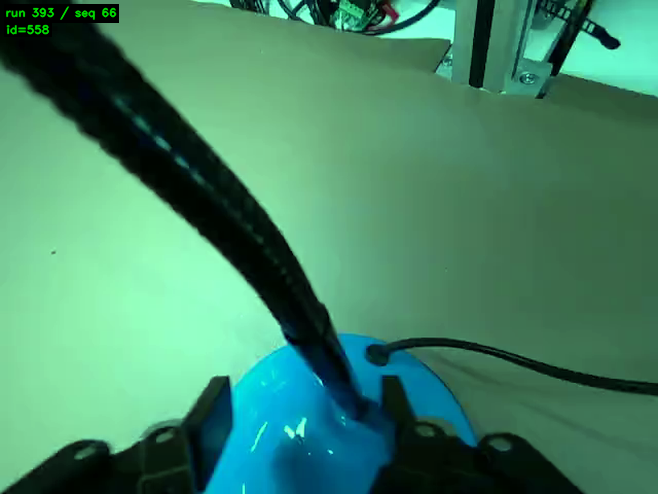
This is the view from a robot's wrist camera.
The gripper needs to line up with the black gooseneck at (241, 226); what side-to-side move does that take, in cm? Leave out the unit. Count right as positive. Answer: -0.5
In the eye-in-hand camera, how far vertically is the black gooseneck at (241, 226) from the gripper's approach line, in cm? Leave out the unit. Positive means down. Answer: -6.8
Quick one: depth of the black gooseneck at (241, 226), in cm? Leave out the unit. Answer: 6.2
